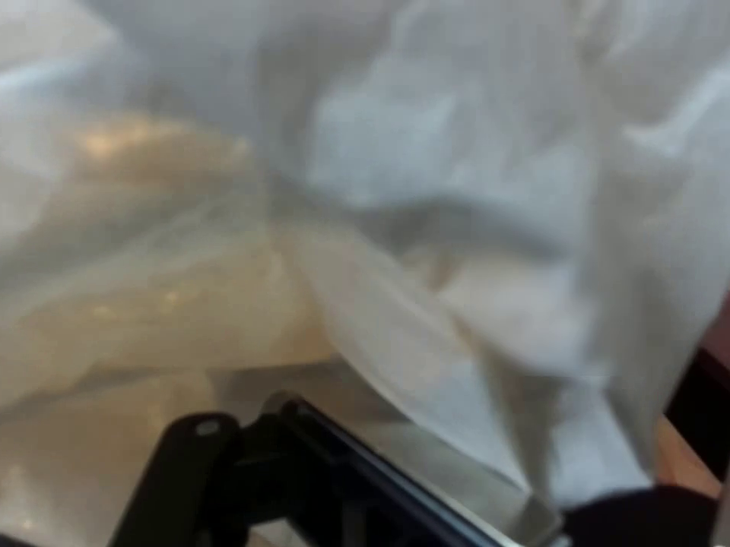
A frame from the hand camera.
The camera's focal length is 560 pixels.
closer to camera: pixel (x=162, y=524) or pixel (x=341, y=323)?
pixel (x=162, y=524)
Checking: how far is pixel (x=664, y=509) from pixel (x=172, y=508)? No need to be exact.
roughly 3 inches
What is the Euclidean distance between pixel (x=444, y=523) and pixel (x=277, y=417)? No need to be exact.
roughly 2 inches
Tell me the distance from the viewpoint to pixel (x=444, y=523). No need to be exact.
roughly 3 inches
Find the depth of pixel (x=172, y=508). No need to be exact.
roughly 3 inches
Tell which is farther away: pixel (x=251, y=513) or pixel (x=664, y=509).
pixel (x=251, y=513)
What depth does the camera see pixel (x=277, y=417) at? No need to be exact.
roughly 4 inches
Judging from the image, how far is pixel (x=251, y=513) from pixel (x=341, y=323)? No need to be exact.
roughly 3 inches
